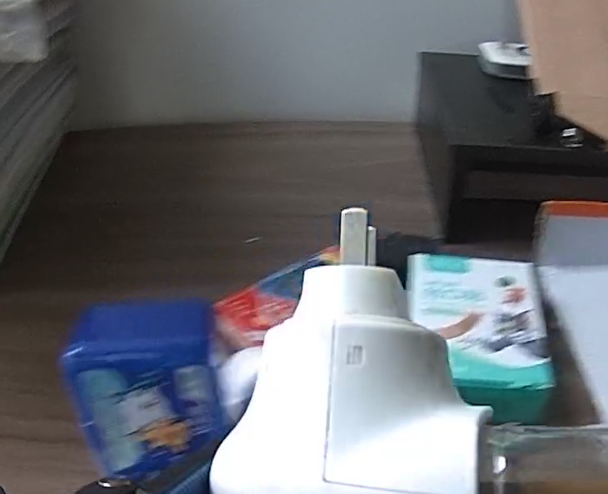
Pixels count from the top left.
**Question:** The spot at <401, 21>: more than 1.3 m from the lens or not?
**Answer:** No

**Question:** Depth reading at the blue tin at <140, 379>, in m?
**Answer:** The blue tin at <140, 379> appears at a camera distance of 0.223 m.

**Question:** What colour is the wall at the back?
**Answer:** The wall at the back is grey.

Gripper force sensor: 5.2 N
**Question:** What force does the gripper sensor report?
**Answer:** 5.2 N

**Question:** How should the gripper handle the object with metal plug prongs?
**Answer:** Grip it gently by its plastic body and avoid pressing on or bending the metal prongs.

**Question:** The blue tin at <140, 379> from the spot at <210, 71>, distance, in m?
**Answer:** The direct distance between the blue tin at <140, 379> and the spot at <210, 71> works out to 0.423 m.

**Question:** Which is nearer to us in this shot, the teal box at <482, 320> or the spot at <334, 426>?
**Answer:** From the camera's viewpoint, the closer of the teal box at <482, 320> and the spot at <334, 426> is the spot at <334, 426>.

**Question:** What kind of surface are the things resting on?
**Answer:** They are resting on a brown surface with a wood-grain look.

